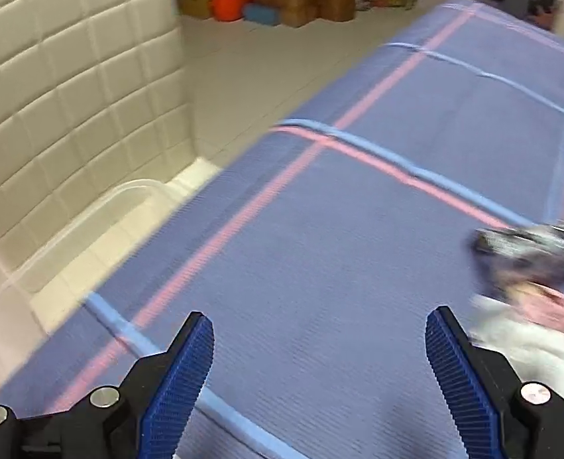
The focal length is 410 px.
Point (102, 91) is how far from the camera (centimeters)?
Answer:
about 47.6 centimeters
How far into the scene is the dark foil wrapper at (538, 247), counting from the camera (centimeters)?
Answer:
about 16.5 centimeters
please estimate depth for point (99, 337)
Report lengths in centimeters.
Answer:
about 17.3 centimeters
